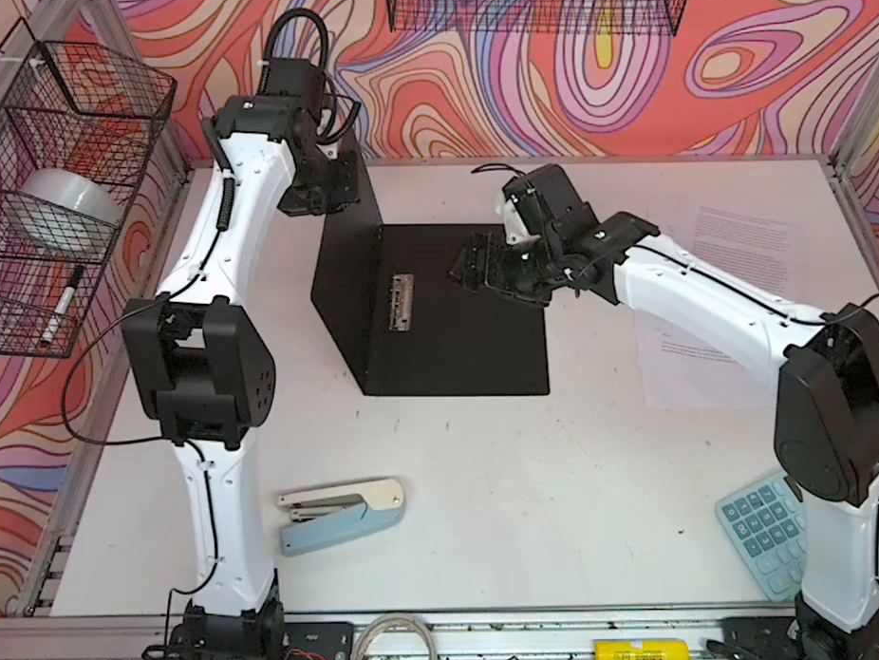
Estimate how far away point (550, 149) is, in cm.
127.8
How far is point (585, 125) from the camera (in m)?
1.238
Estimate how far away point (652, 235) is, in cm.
65.7
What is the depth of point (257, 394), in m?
0.578
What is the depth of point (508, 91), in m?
1.174
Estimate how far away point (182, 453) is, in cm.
57.8
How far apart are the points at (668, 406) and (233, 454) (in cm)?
58.5
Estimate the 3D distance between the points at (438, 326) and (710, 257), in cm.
44.9
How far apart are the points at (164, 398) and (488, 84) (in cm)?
76.8
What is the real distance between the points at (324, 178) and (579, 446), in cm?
47.3
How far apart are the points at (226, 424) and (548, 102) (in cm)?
80.5
